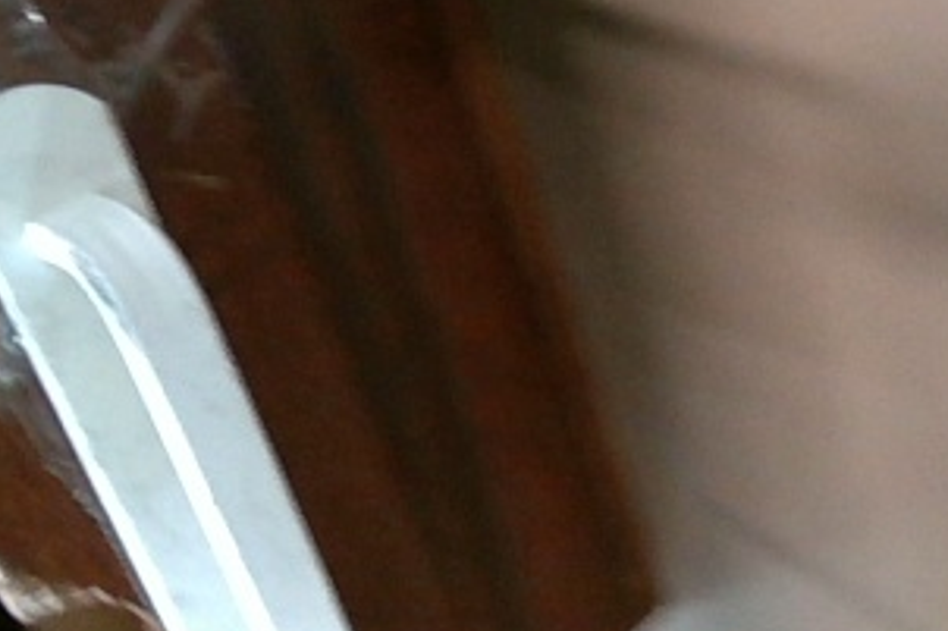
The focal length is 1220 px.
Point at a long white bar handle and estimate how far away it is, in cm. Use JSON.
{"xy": [193, 513], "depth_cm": 25.6}
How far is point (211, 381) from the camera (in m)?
0.25
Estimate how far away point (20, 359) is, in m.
0.29
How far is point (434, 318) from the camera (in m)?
0.37
